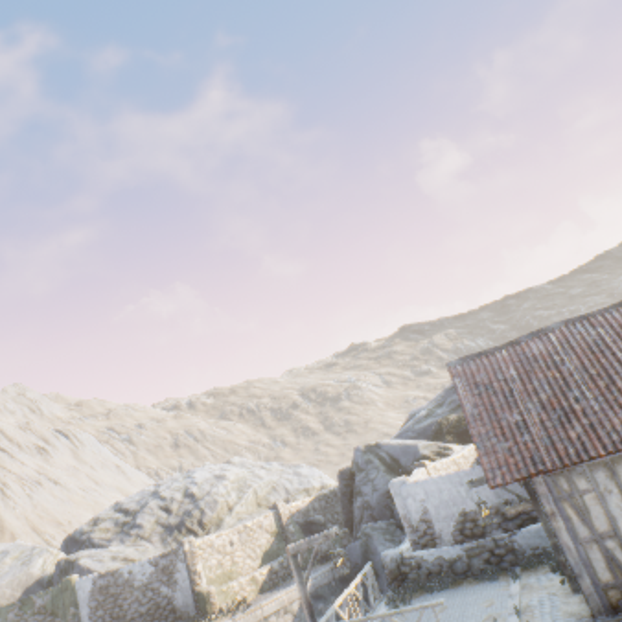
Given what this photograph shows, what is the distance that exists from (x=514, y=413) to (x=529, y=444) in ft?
3.37

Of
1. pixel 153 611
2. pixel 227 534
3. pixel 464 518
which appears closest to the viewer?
pixel 464 518

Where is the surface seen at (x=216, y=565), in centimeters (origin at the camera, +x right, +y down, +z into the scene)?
(-469, 1150, 2910)

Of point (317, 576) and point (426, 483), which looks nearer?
point (426, 483)

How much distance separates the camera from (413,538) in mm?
22071

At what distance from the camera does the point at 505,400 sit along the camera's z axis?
16.6 meters

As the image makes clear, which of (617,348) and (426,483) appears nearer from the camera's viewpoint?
(617,348)

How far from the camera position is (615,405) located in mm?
15002

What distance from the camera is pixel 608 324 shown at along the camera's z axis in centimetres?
1691

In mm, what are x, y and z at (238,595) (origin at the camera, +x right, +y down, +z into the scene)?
(-3558, 12400, 28407)

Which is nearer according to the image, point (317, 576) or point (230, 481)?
point (317, 576)

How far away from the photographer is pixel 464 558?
68.5 ft

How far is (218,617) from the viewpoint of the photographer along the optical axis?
2697 cm

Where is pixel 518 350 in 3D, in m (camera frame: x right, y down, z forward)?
(5.60, 0.88, 17.58)

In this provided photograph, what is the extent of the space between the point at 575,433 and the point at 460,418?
22.4 meters

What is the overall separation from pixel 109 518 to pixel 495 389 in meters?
31.0

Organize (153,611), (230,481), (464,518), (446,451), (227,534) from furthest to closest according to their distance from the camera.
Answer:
(230,481) > (446,451) > (227,534) > (153,611) > (464,518)

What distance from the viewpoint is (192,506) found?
37529mm

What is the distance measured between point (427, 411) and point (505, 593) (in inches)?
777

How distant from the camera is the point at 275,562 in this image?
30.6 meters

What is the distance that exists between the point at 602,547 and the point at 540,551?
6.06 metres

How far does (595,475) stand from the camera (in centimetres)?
1443

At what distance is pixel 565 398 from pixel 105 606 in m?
23.0
